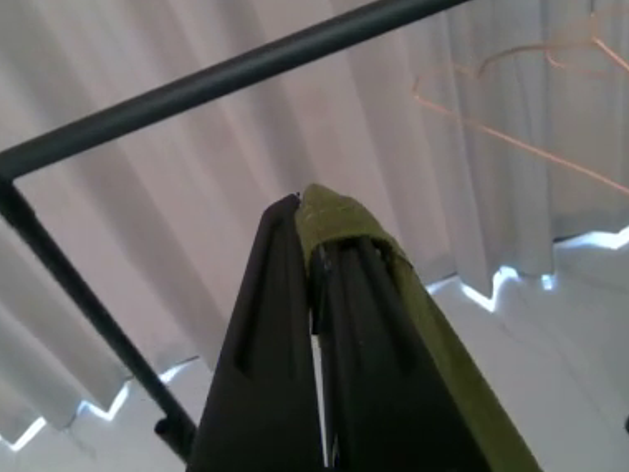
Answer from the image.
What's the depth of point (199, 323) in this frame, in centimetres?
Somewhere near 150.9cm.
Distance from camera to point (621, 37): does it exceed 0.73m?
Yes
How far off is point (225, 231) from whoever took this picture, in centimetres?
The depth is 136.1cm.
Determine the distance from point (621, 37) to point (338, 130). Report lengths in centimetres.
They're about 61.6cm apart.
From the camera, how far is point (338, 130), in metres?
I'd say 1.233m.
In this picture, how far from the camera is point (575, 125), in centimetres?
The camera is 131.6cm from point (575, 125).
